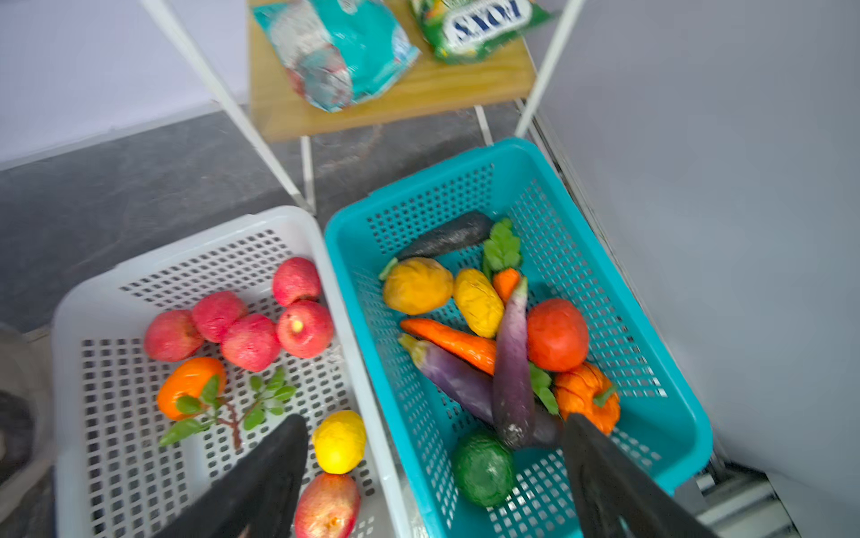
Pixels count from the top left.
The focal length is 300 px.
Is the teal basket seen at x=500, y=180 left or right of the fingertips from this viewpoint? right
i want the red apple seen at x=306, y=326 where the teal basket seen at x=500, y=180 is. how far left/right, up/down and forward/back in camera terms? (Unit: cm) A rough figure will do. 23 cm to the right, then 16 cm up, then 5 cm forward
